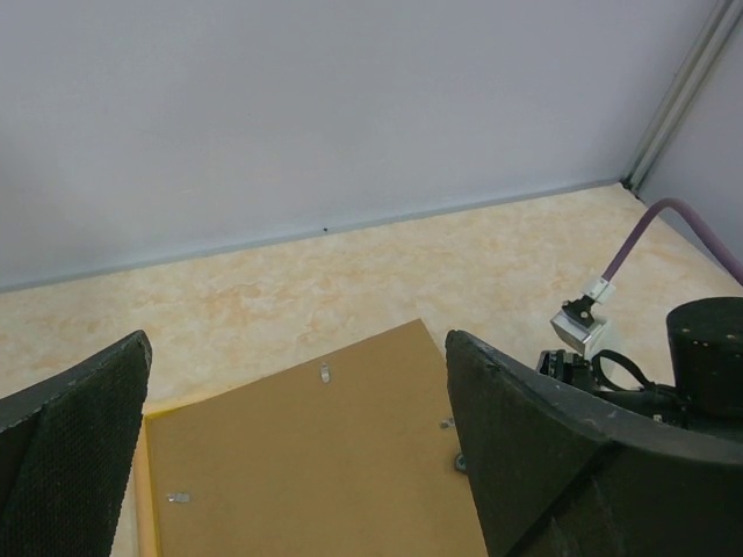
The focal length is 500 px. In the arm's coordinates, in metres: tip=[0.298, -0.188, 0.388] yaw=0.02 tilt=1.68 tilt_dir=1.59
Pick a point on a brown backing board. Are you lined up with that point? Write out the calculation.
Brown backing board: pixel (309, 461)
Spot straight below the gripper: below the image
Error right in the image ≈ 0.012 m
Error up in the image ≈ 0.144 m
Image right, in the arm's axes = (cos(yaw), sin(yaw)) = (cos(0.02), sin(0.02)) = (1.000, 0.020)
Image up, in the arm's axes = (-sin(yaw), cos(yaw)) = (-0.020, 1.000)
Move = error right * image right + error up * image up = 0.012 * (1.000, 0.020) + 0.144 * (-0.020, 1.000) = (0.009, 0.144) m
Target = tip + move = (0.298, -0.188) + (0.009, 0.144) = (0.307, -0.044) m
Length of the move = sqrt(0.009^2 + 0.144^2) = 0.144 m
Lined up (within 0.02 m)? 0.144 >= 0.02, so no
